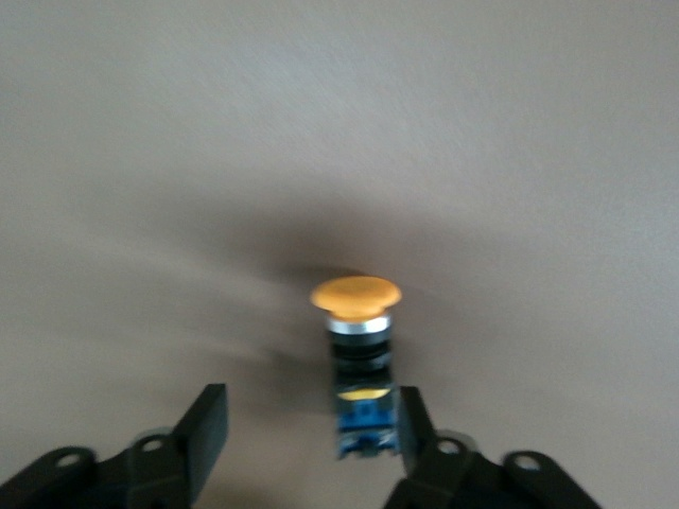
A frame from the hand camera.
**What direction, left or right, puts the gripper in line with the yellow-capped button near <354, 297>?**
Easy: right.

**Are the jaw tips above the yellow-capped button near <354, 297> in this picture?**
No.

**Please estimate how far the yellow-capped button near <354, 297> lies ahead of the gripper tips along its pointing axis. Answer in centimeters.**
2.3 centimeters or so.

